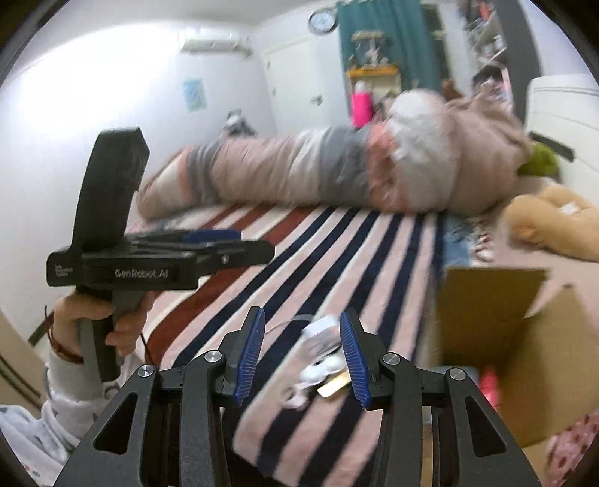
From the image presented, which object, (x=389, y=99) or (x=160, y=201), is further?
(x=389, y=99)

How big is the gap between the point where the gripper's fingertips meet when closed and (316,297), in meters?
0.293

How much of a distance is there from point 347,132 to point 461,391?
72.5 centimetres

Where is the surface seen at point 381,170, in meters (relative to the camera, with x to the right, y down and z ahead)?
(0.227, -0.234, 0.577)

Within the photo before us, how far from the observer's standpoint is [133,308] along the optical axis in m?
0.142

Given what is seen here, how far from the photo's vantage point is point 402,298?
1.239 feet

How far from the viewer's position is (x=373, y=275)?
44.3 centimetres

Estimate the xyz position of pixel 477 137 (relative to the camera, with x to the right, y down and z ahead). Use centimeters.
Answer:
(44.7, -29.6, 38.9)

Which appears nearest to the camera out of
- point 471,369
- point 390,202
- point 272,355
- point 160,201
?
point 471,369

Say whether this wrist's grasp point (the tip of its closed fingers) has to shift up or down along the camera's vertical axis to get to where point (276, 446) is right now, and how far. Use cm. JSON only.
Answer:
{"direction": "down", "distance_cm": 19.8}

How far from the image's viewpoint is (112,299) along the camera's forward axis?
0.414 feet

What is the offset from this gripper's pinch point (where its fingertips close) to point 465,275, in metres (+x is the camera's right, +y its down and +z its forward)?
(0.150, -0.018, 0.040)

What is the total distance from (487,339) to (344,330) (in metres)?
0.236

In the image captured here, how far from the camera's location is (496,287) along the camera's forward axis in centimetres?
16.1

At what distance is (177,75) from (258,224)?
2.576 meters

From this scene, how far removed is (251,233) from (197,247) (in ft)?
1.778

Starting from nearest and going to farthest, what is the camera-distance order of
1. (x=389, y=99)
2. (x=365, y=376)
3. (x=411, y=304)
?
(x=365, y=376) → (x=411, y=304) → (x=389, y=99)

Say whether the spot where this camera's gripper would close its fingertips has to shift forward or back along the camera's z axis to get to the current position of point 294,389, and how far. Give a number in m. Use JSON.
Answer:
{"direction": "forward", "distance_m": 0.147}

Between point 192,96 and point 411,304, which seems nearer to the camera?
point 411,304

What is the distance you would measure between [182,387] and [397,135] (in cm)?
63.5

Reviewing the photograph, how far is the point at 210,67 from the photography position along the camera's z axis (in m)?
2.054

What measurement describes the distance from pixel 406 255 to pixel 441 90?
8.643 feet

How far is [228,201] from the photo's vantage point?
2.843ft

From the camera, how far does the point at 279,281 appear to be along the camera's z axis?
0.472 meters

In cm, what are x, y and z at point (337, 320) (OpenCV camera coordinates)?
(6.0, 10.3, 35.5)

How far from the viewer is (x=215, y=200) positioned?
0.896 meters

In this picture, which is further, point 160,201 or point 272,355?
point 160,201
